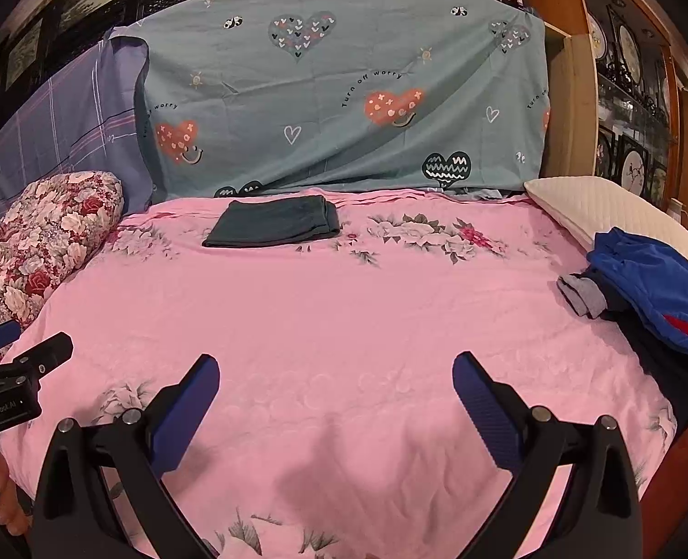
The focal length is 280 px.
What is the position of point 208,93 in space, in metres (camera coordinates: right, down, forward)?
(-0.352, -0.485, 0.554)

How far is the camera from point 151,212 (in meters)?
0.64

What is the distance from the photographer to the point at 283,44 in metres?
0.51

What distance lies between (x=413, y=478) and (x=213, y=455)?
0.16 metres

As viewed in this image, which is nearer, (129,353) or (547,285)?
(129,353)

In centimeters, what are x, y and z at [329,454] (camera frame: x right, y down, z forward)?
(-1.1, 13.8, 19.1)

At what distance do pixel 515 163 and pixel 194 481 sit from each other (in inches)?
38.16

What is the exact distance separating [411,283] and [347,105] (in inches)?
19.48

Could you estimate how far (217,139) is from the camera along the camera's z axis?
2.065 ft

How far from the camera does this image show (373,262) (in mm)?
444

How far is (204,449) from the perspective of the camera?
0.601 ft

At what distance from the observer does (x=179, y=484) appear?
0.489 ft

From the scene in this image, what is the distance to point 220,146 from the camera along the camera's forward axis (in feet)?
2.11

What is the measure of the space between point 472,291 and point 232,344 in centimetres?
33.2

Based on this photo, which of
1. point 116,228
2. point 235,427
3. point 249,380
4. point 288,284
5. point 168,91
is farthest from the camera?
point 116,228

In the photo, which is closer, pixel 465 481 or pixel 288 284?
pixel 465 481

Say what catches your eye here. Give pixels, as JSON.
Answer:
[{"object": "white pillow", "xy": [603, 211]}]

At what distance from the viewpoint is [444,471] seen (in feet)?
0.56
